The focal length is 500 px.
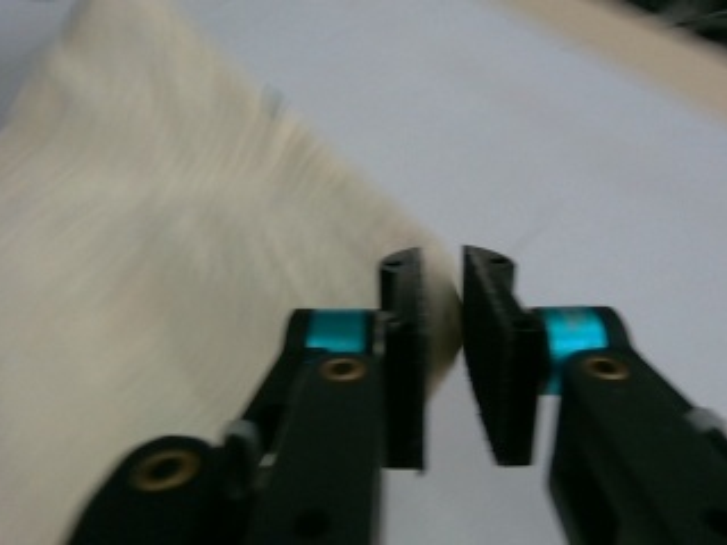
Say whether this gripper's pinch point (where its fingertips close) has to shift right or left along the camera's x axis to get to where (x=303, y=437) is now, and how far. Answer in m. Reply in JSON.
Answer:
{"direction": "left", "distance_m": 0.022}

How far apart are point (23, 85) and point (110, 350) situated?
225mm

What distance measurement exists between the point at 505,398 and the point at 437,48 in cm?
28.4

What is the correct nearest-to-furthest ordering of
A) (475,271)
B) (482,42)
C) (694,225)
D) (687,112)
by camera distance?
(475,271) < (694,225) < (687,112) < (482,42)

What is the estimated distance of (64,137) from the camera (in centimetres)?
27.2

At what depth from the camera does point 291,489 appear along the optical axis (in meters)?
0.047

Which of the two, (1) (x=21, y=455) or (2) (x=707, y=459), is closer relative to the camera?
(2) (x=707, y=459)

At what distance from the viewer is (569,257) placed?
0.721ft

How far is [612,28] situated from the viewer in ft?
1.004

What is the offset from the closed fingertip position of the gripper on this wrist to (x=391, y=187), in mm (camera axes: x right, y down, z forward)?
(0, -50, 140)

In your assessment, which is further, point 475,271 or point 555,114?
point 555,114

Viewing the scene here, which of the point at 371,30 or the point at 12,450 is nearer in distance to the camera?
the point at 12,450

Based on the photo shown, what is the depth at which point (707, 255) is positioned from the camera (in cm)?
21.2

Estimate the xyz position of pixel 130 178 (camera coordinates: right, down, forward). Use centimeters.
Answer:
(-11.3, -4.6, 24.6)

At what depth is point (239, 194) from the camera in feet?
0.722

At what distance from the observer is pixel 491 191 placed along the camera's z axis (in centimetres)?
24.4

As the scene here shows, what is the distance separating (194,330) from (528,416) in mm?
161

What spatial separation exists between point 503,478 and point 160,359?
142mm

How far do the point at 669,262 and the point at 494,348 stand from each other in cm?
17.7

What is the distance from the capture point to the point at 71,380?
0.207m

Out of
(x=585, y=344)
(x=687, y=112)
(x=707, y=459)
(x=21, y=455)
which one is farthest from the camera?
(x=687, y=112)

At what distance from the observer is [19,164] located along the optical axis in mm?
277

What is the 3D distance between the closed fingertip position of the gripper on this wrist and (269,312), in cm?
9.9

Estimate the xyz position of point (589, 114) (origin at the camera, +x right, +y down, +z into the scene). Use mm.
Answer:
(125, -87, 265)

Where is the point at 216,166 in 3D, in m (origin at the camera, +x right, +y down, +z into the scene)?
(-0.066, -0.048, 0.229)

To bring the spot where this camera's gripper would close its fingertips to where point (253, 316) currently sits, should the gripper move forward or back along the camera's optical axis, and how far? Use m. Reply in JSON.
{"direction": "forward", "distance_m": 0.087}

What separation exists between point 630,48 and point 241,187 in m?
0.249
